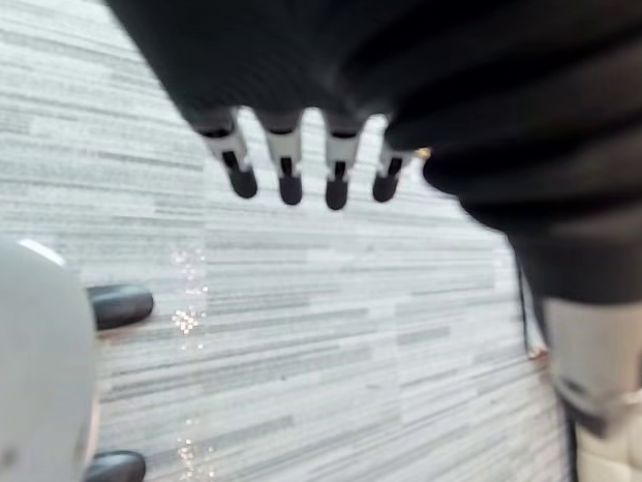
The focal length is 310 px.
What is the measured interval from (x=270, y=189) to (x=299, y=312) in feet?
0.873

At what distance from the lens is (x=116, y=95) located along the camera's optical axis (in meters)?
0.537

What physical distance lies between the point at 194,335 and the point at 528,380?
1.133 m

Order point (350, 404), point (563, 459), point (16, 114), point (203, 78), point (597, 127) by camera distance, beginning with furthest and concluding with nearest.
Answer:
point (563, 459) > point (350, 404) > point (16, 114) > point (203, 78) > point (597, 127)

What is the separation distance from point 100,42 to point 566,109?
68.4 cm

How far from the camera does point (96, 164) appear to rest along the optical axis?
51.5 cm

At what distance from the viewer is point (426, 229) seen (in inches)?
34.71

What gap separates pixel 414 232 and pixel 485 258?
0.328 m

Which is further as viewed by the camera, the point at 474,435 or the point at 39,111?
the point at 474,435

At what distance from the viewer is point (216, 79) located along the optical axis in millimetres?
158

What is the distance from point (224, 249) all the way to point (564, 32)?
1.875ft

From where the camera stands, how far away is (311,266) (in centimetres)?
68.7

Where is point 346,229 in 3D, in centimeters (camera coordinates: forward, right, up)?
(74.5, 6.2, 2.8)

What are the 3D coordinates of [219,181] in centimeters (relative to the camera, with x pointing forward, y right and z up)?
(60.6, -19.4, 11.3)

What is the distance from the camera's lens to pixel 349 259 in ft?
2.434

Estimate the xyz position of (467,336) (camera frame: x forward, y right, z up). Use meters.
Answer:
(0.928, 0.443, -0.289)

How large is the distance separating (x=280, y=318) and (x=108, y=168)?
401 mm

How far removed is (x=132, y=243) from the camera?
52.5 cm

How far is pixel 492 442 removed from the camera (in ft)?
3.087

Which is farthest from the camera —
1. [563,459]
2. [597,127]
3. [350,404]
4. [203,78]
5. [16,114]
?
[563,459]

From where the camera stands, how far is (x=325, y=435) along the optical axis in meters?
0.657

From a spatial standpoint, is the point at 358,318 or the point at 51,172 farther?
the point at 358,318

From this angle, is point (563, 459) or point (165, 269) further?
point (563, 459)
